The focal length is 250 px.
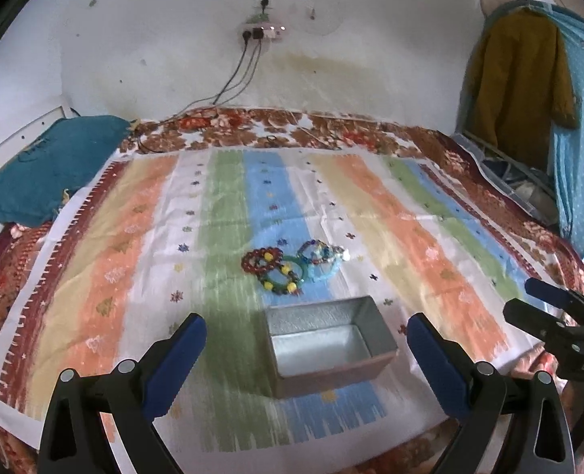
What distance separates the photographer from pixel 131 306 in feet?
1.029

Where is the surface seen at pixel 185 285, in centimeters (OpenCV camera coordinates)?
(-17.0, 7.5, 36.2)

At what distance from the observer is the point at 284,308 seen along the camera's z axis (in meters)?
0.286

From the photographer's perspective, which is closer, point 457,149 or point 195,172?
point 195,172

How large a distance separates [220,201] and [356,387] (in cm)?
47.1

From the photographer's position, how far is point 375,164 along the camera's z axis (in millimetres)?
841

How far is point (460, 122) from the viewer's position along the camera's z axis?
112.3 centimetres

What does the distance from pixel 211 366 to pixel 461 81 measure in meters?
1.672

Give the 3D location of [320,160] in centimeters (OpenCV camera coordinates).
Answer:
(9.3, -25.6, 80.0)

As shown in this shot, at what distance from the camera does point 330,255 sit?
1.493ft

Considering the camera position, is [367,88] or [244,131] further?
[367,88]

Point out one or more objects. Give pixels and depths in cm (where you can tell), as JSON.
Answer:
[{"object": "floral blanket", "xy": [285, 129], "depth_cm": 94.2}, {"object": "striped cloth", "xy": [402, 239], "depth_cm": 52.1}, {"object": "teal pillow", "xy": [48, 170]}]

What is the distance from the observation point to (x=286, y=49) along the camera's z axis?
0.832 metres

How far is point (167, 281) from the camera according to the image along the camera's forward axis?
0.362 meters

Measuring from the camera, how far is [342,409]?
23.8 centimetres

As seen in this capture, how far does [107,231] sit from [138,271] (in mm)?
170

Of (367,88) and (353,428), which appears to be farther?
(367,88)

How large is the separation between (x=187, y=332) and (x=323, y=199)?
0.543 m
